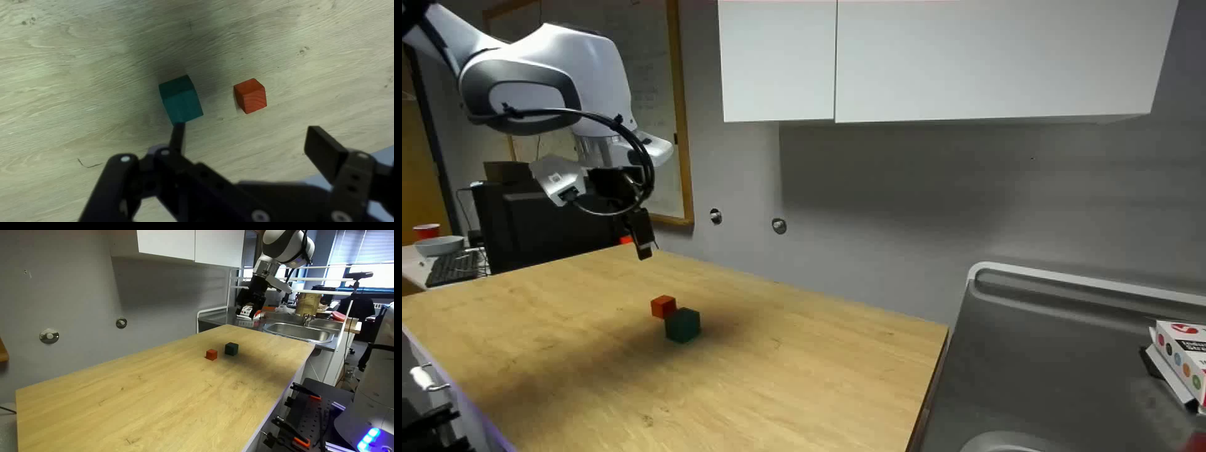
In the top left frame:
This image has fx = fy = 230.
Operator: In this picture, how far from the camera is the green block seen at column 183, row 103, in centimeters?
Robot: 32 cm
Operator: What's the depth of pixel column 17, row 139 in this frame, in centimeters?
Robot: 34 cm
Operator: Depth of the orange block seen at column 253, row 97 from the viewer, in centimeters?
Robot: 36 cm
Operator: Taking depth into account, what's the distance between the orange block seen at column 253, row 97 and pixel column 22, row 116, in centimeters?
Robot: 34 cm
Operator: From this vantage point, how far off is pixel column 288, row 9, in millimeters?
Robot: 341 mm
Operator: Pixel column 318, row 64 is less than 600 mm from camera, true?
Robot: yes
